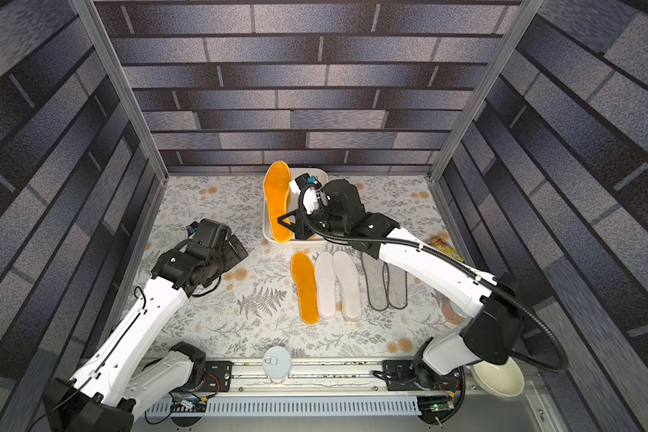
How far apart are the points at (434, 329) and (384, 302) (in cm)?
15.1
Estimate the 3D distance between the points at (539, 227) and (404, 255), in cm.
52.2
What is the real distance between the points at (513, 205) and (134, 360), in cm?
101.8
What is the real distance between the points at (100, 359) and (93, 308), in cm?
51.8
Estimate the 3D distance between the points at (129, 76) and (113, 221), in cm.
47.8
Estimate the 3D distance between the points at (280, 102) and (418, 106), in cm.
50.0
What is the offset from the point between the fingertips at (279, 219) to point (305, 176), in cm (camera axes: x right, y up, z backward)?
6.4, 10.6, 6.9
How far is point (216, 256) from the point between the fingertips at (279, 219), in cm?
19.0
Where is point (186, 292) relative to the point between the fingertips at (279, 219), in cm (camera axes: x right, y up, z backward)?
-16.0, -11.6, 23.2
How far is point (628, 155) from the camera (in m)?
0.555
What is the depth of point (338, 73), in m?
0.943
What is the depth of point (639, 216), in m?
0.538
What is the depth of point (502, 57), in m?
0.860
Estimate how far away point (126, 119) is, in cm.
100.8
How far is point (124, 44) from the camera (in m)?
0.856
